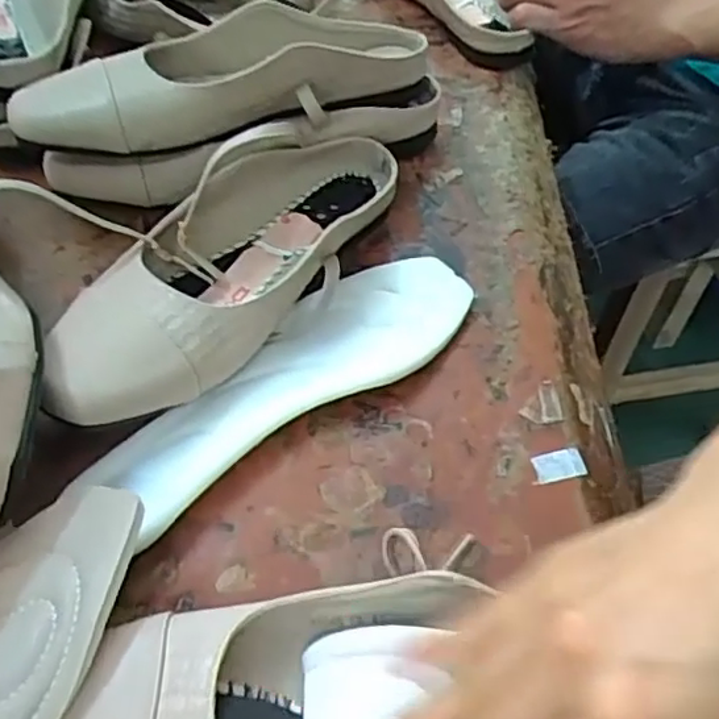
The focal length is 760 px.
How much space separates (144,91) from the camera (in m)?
0.418

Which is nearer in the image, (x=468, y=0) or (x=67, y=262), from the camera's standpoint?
(x=67, y=262)

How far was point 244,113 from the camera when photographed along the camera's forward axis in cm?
45.1

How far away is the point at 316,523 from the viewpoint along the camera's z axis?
1.180ft

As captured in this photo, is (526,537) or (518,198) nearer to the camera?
(526,537)

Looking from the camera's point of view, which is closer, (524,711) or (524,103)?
(524,711)

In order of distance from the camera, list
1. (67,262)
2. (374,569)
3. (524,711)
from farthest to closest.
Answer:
(67,262) → (374,569) → (524,711)

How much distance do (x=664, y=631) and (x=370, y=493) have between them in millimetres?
172

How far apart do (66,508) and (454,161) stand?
1.147ft

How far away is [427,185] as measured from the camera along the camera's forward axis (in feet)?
1.700

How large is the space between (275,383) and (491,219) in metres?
0.192

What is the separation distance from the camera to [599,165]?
66.4 cm

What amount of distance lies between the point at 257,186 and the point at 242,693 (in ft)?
0.968

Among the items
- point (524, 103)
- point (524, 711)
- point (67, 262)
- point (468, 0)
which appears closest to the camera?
point (524, 711)

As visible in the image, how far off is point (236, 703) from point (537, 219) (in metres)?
0.344

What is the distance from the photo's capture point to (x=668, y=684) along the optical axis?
0.695ft

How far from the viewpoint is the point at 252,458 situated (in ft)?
1.240

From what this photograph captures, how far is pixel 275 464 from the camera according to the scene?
37.8 cm

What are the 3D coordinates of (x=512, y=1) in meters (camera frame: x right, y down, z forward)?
(0.117, -0.273, 0.581)

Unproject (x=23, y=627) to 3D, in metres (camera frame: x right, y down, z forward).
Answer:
(-0.122, 0.097, 0.277)

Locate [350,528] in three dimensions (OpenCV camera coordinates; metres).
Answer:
(-0.004, 0.080, 0.358)

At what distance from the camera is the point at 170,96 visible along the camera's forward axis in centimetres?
42.1

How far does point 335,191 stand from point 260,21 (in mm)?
117
